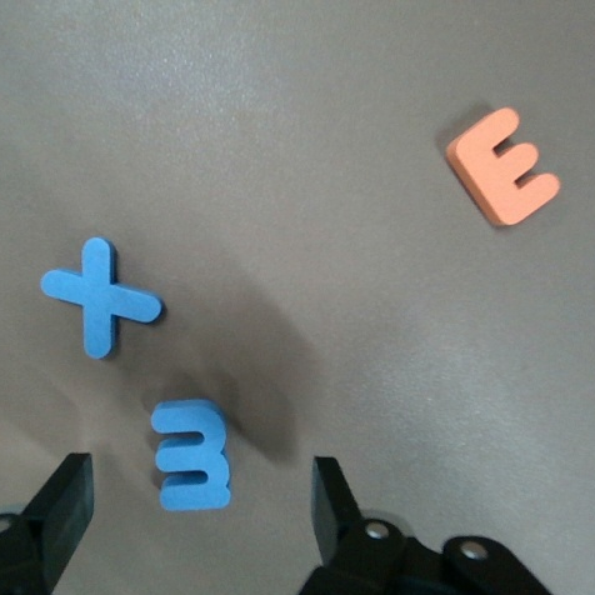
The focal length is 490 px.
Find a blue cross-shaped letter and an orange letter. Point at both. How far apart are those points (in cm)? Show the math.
Blue cross-shaped letter: at (105, 300), depth ≈ 15.2 cm
Orange letter: at (488, 174), depth ≈ 14.5 cm
Difference in the image plane ≈ 12.3 cm
Depth difference = 15.2 - 14.5 = 0.7 cm
Total distance = √(difference in the image plane² + depth difference²) = √(12.3² + 0.7²) = 12.3 cm
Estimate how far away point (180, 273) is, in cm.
15.8
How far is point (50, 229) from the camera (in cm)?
15.5
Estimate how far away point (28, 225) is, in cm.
15.5
